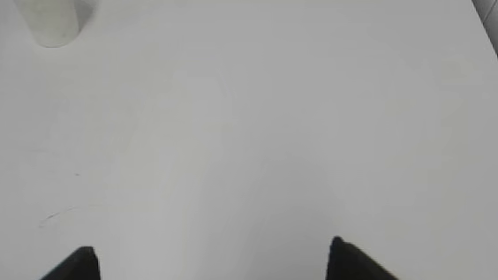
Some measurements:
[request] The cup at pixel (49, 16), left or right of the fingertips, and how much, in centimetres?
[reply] 16.4 centimetres left
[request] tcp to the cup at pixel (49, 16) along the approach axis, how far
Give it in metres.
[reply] 0.392 metres
